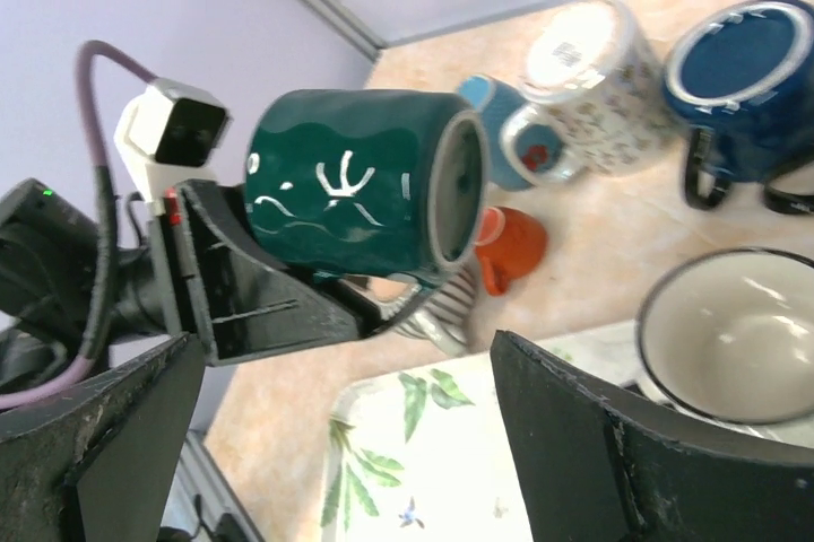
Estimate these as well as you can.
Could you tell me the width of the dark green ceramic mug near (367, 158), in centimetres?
approx. 10.5 centimeters

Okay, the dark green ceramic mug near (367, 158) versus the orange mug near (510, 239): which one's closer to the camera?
the dark green ceramic mug

